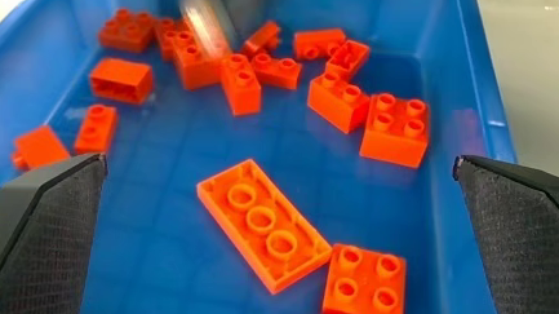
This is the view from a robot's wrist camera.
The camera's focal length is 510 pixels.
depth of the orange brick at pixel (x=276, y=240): 8.6 in
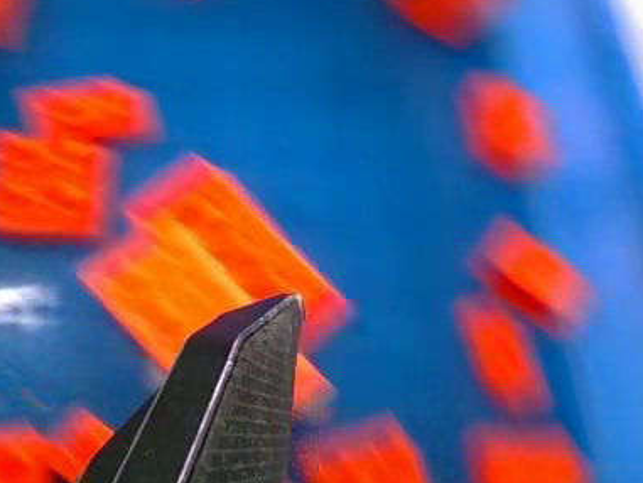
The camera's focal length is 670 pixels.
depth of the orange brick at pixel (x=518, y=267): 8.3 in
